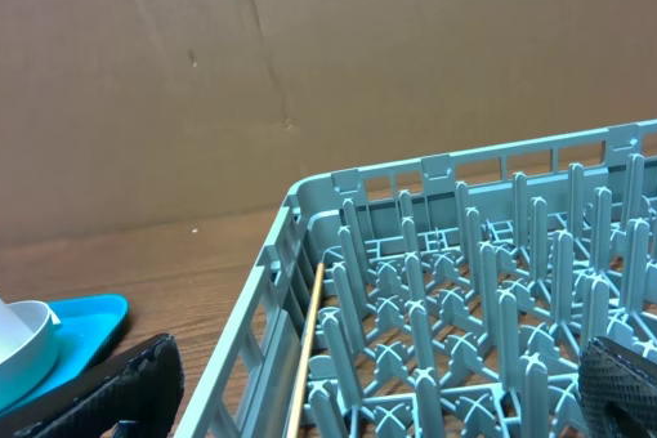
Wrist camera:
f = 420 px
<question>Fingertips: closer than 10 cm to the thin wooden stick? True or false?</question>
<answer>False</answer>
